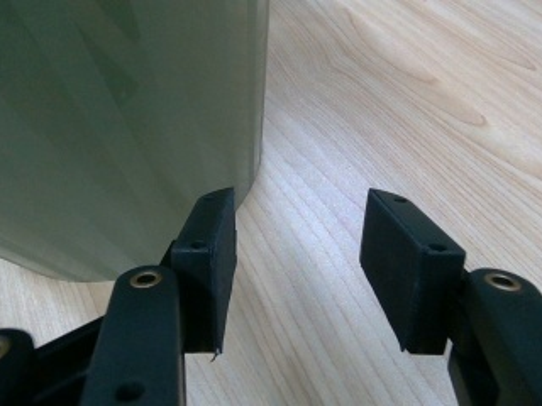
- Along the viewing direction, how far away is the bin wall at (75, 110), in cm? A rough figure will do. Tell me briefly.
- The camera is separated from the bin wall at (75, 110) by 9 cm.
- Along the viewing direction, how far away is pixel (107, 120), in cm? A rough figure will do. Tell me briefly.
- The camera is separated from pixel (107, 120) by 10 cm.
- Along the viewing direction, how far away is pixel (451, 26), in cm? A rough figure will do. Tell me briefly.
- The camera is separated from pixel (451, 26) by 27 cm.
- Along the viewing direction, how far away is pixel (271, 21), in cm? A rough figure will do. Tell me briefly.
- The camera is separated from pixel (271, 21) by 28 cm.
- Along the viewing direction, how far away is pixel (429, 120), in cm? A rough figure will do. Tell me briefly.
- The camera is separated from pixel (429, 120) by 22 cm.
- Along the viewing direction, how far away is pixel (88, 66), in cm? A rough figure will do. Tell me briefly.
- The camera is separated from pixel (88, 66) by 8 cm.
